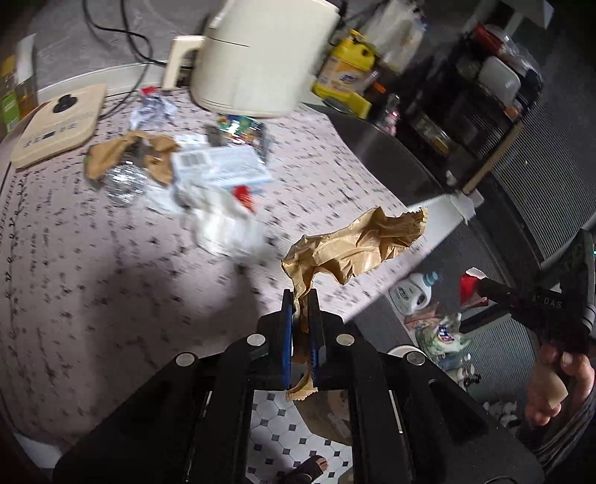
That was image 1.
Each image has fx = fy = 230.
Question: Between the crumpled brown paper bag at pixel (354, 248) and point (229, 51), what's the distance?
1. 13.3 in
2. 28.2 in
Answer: 1.

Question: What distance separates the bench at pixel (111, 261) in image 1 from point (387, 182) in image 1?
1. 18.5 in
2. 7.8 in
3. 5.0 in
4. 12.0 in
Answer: 1.

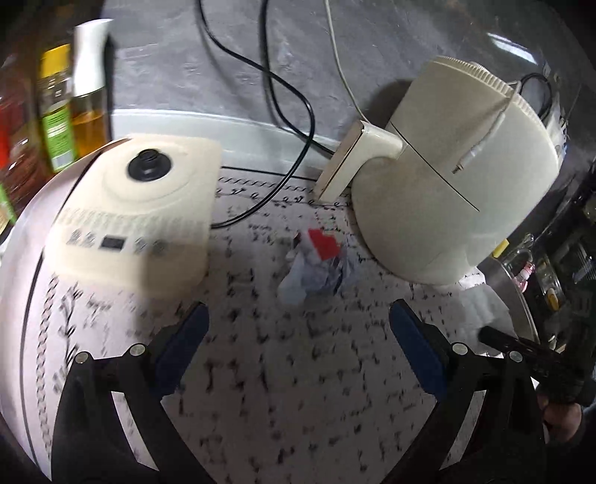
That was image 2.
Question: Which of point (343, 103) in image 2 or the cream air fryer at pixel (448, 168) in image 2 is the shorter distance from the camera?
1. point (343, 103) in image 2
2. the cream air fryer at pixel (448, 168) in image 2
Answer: 2.

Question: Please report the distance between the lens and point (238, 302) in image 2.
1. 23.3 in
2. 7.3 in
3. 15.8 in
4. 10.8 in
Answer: 2.

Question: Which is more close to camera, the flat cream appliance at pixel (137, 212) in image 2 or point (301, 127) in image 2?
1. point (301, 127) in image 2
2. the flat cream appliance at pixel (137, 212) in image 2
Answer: 2.

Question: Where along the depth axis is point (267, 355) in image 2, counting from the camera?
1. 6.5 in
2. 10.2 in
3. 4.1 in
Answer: 1.

